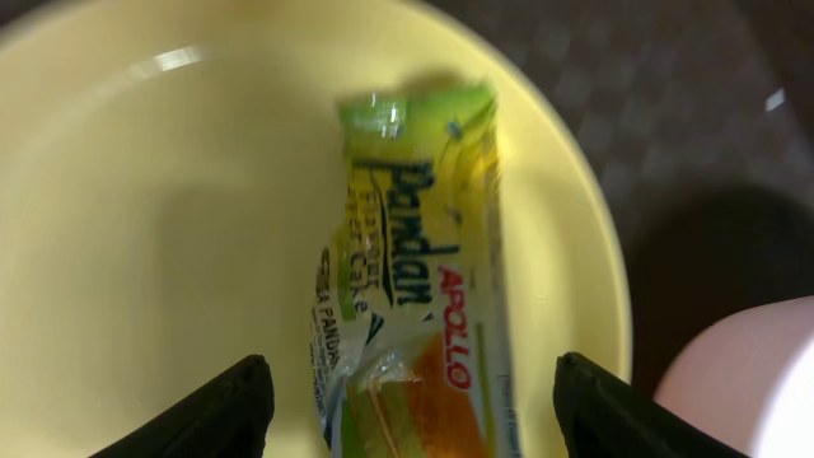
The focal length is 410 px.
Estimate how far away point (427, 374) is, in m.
0.11
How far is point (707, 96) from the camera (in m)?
0.15
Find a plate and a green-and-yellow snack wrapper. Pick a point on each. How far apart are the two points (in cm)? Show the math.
Plate: at (167, 229), depth ≈ 11.8 cm
Green-and-yellow snack wrapper: at (407, 305), depth ≈ 11.0 cm
Offset in the image plane ≈ 7.2 cm
Depth offset = 11.8 − 11.0 = 0.8 cm
Straight-line distance = √(offset in the image plane² + depth offset²) = √(7.2² + 0.8²) = 7.2 cm
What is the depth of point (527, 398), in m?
0.12
